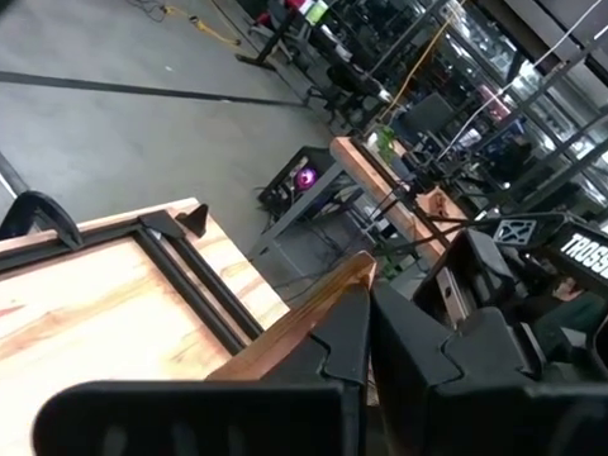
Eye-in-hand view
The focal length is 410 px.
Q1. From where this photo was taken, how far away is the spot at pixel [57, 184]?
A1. Roughly 1.766 meters.

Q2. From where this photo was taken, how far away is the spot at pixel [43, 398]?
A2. Roughly 0.444 meters.

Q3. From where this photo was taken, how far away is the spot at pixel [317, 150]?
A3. Roughly 2.562 meters.

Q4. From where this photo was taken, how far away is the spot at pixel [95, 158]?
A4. Roughly 2.007 meters.

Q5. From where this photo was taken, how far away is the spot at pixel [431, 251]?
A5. Roughly 1.724 meters.

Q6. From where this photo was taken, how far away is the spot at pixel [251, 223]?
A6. Roughly 2.479 meters.

